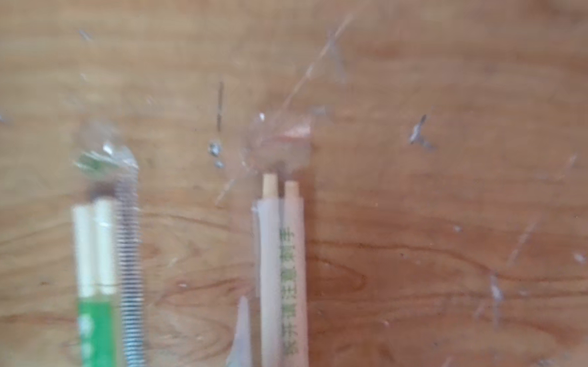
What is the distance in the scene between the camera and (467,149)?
11.6 centimetres

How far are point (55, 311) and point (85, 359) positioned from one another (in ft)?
0.05

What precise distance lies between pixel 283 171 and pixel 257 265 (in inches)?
0.92

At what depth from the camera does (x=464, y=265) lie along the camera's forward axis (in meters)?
0.11

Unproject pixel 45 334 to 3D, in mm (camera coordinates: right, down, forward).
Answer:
(-67, 38, 115)

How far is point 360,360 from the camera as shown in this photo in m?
0.11

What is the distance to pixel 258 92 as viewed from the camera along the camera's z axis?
4.63 inches

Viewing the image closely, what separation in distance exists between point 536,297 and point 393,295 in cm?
3.6

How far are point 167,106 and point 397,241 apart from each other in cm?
6.7

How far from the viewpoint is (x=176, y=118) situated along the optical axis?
0.385 feet

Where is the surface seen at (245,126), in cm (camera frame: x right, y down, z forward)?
(-1.3, -1.3, 11.7)

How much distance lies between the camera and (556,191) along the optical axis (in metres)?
0.12

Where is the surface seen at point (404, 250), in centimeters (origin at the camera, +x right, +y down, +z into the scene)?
(2.8, 1.7, 11.4)

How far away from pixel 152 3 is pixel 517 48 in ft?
0.30

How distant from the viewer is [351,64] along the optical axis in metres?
0.12

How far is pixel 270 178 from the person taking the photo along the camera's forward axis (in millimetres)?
116

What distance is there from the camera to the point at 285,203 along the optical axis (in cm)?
11.4

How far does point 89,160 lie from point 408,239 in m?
0.08
